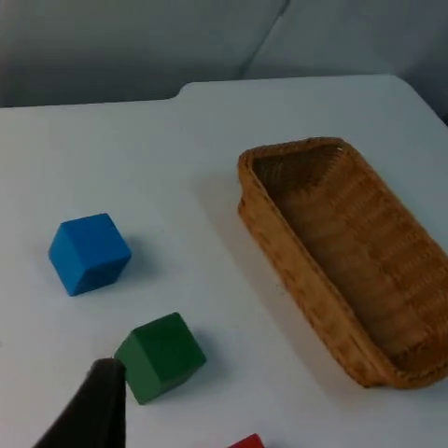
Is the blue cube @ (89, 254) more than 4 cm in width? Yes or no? Yes.
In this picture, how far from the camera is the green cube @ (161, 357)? Maybe 46.0 cm.
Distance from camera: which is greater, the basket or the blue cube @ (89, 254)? The basket is further away.
